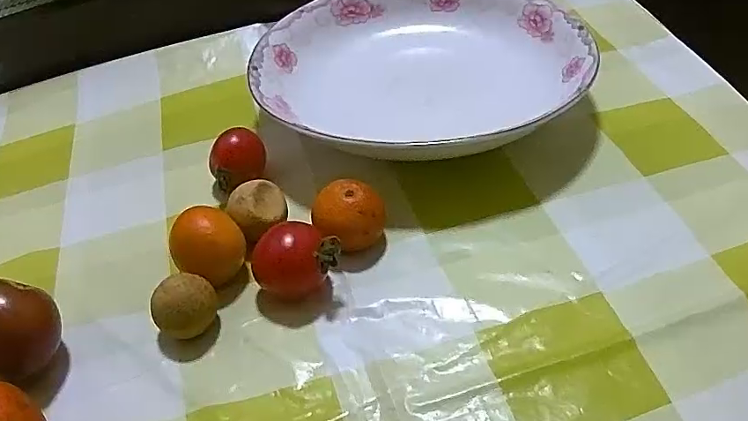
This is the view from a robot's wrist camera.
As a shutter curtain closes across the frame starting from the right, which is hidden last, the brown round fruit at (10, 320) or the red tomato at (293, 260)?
the brown round fruit
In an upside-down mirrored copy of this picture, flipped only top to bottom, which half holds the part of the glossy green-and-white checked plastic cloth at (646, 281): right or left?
right
